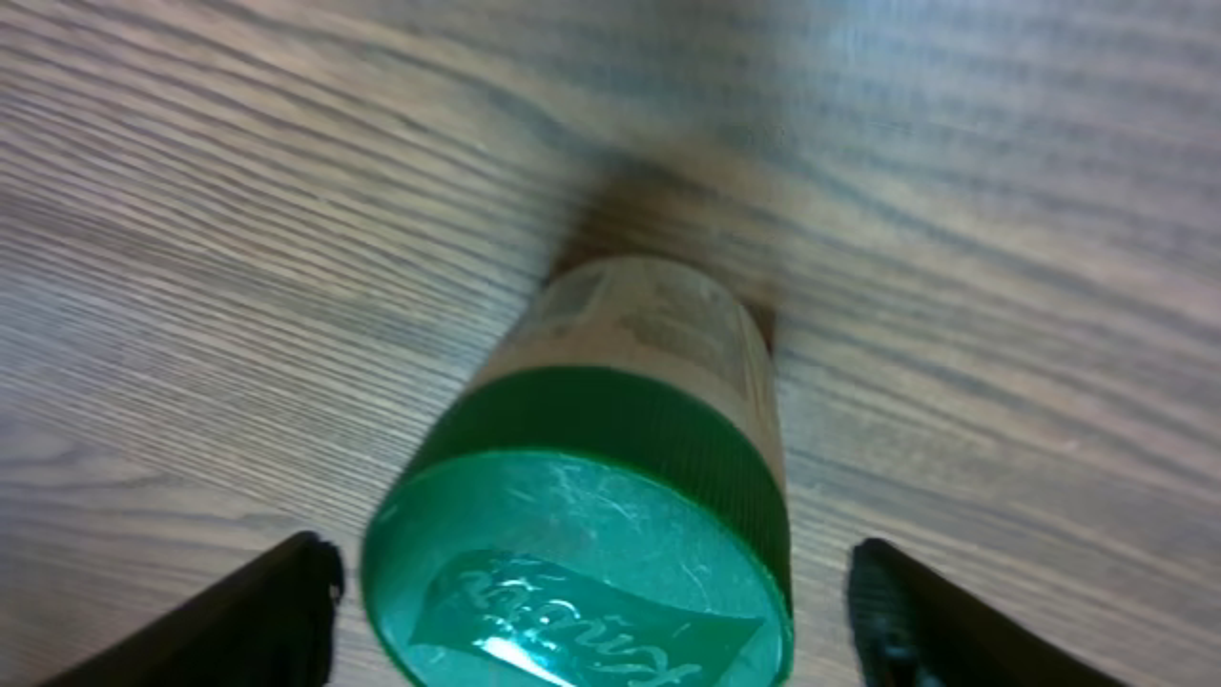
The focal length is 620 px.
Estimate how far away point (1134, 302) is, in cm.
13.6
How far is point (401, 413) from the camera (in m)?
0.186
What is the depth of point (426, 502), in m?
0.080
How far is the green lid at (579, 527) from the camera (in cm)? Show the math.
Actual size ≈ 5.8 cm
Endpoints: (369, 527), (786, 527)
Size in pixels = 786 − 369 = 417 px
Distance from the camera = focal length × actual size ÷ size in pixels = 620 × 5.8 ÷ 417 = 8.6 cm
